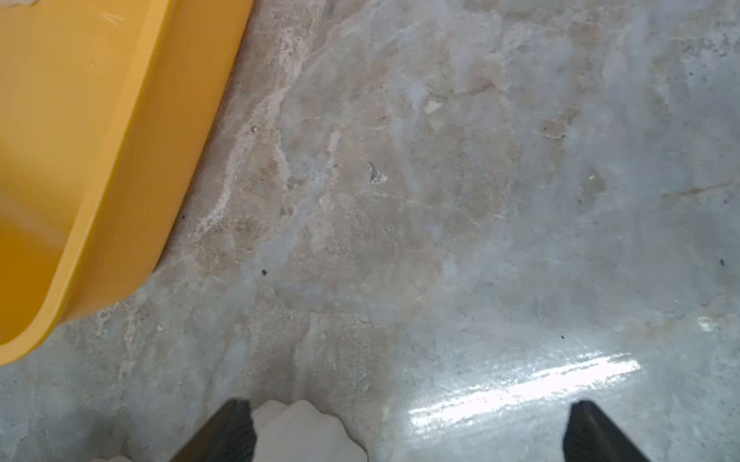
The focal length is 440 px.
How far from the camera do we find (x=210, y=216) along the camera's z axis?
0.285 m

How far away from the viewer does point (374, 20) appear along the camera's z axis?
0.237 metres

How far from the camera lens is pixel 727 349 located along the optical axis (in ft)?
0.634

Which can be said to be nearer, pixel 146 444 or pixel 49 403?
pixel 146 444

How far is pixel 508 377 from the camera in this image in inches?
9.04

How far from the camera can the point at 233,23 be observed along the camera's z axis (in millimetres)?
217

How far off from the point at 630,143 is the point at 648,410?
0.393 ft

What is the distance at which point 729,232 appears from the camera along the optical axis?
0.618 ft

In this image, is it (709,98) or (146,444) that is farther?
(146,444)

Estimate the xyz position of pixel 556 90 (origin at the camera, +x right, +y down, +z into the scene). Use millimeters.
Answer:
(94, -67, 208)

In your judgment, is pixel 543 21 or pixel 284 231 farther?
pixel 284 231

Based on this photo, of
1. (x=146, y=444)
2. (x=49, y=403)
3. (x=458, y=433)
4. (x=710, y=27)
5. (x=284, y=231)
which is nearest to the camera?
(x=710, y=27)

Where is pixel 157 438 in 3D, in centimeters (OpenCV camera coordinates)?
(-13.3, 12.1, 31.2)

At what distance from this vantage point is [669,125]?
192 mm

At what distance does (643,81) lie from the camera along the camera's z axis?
19.4 cm

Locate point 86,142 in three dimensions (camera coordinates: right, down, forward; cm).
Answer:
(-18.9, -5.8, 31.3)

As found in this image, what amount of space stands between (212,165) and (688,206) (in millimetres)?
264

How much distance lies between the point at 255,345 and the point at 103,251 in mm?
99

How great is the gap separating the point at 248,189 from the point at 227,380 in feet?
0.359

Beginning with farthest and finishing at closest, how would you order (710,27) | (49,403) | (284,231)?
(49,403) > (284,231) > (710,27)

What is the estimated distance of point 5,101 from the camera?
335 millimetres

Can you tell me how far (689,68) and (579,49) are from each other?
5.1 cm

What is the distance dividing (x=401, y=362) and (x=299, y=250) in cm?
8.3
